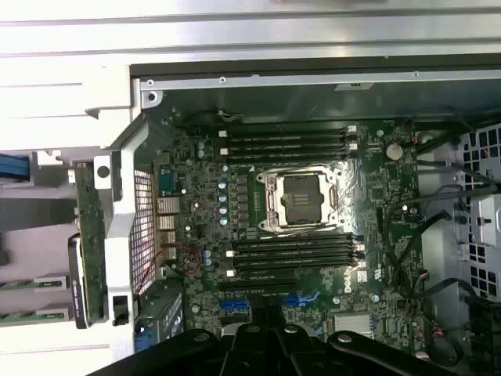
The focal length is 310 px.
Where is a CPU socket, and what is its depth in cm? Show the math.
Pixel: (301, 195)
Edge pixels: (266, 201), (337, 197)
Size in pixels = √((337 − 266)² + (201 − 197)²) = 71 px
Real size ≈ 8.2 cm
Distance from the camera = focal length × real size / size in pixels = 310 × 8.2 / 71 = 35.8 cm
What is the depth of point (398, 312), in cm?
36.1
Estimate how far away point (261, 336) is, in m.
0.102
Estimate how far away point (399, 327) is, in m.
0.362
